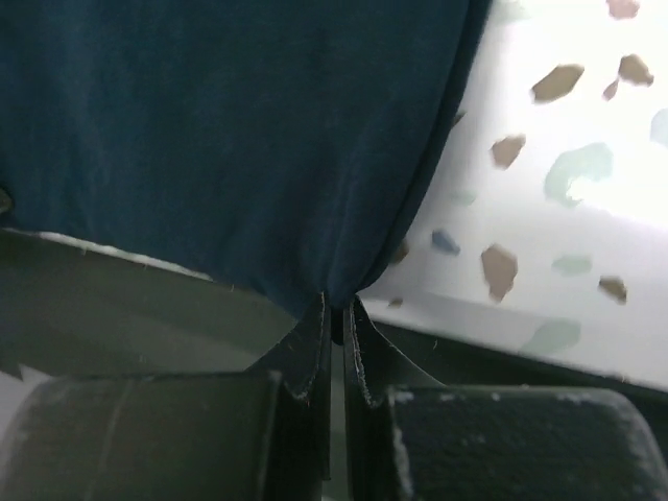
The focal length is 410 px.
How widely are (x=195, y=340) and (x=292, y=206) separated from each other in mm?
107

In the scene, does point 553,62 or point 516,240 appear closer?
point 553,62

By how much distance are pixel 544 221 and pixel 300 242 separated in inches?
3.53

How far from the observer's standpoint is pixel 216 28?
0.152m

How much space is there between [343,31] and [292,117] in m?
0.034

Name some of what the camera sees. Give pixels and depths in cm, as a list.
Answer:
- navy cloth [230,125]: 16.3 cm

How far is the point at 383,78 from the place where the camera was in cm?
13.6

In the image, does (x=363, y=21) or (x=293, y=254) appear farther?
(x=293, y=254)

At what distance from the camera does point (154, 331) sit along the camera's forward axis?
0.233 meters

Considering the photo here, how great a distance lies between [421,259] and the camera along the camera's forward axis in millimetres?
155

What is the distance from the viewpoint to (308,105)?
0.149m

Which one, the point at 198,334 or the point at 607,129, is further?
the point at 198,334

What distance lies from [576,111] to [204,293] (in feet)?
0.574

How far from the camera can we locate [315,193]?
158 millimetres

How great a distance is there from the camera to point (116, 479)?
0.029 m

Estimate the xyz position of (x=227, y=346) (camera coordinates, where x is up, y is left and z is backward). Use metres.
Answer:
(-0.046, 0.060, -0.213)

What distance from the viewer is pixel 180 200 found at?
0.182m

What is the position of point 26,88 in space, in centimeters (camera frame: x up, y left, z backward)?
(8.3, 15.5, -20.0)
